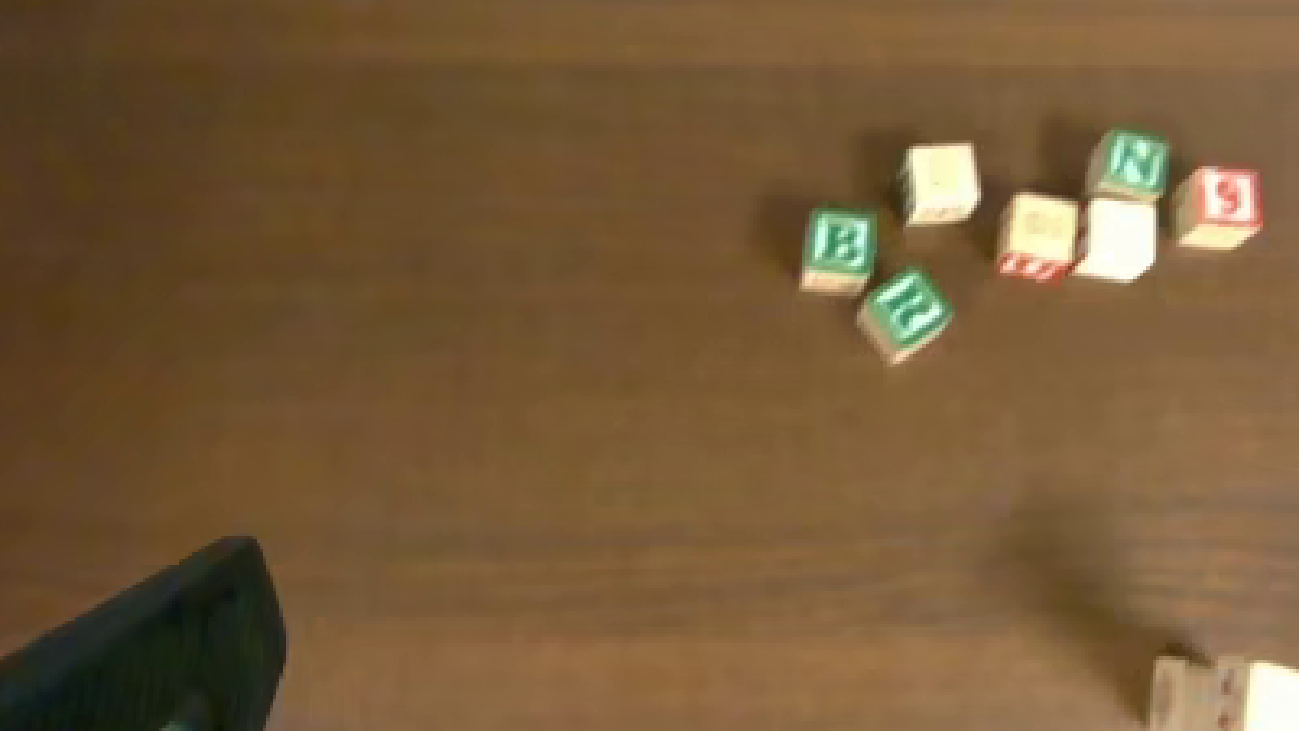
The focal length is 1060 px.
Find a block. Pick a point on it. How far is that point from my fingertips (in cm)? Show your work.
Where the fingertips would meet: pixel (797, 591), depth ≈ 9.5 cm
Block: pixel (842, 242), depth ≈ 48.6 cm
Forward = object depth - fingertip depth = 48.6 - 9.5 = 39.1 cm
Right of the fingertips ≈ 1.7 cm
Down from the fingertips ≈ -2.3 cm
Total distance = √(forward² + right² + down²) = √(39.1² + 1.7² + (-2.3)²) = 39.2 cm
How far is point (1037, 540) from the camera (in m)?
0.48
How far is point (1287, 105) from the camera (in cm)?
56.7
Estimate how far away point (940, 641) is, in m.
0.46
